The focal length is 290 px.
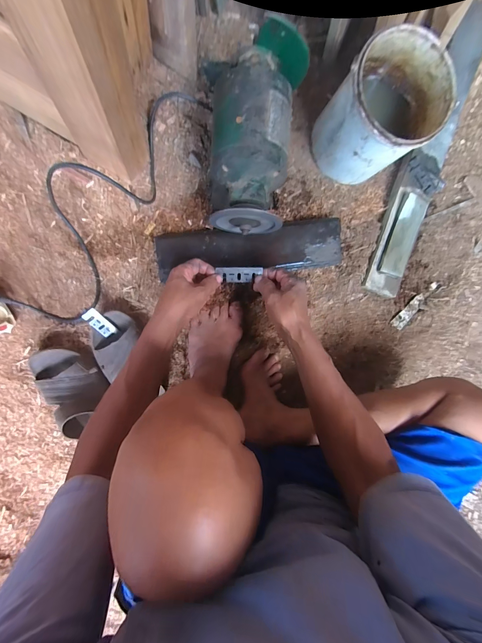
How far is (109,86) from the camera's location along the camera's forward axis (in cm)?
38.2

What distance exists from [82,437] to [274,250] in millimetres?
455

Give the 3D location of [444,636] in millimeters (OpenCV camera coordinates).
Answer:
(129, 199, 180)

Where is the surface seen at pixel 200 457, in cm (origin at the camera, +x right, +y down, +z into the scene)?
(-2.9, 9.7, 20.5)

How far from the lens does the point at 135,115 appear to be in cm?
46.9

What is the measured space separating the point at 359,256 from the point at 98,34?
0.56 metres

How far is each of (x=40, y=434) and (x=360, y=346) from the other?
725 mm

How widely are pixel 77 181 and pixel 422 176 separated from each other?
72.1cm

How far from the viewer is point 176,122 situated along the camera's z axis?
1.883 feet

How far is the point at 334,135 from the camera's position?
0.53 m

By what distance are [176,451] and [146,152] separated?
1.912 ft

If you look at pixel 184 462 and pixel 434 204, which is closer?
pixel 184 462

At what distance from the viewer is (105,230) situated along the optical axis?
58.2 centimetres

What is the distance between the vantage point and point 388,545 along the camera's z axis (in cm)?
26.4

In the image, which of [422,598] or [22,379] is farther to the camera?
[22,379]

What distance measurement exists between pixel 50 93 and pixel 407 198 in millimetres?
668

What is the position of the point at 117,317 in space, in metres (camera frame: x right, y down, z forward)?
(-0.252, -0.009, 0.583)

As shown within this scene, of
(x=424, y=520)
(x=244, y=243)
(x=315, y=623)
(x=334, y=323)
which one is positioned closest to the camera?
(x=315, y=623)

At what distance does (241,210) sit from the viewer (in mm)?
468

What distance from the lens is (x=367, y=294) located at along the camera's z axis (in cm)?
64.9

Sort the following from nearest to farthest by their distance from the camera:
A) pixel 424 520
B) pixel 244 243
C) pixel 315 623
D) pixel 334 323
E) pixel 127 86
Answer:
pixel 315 623 < pixel 424 520 < pixel 127 86 < pixel 244 243 < pixel 334 323

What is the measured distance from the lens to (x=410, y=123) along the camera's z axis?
55.9 cm

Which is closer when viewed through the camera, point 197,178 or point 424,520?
point 424,520
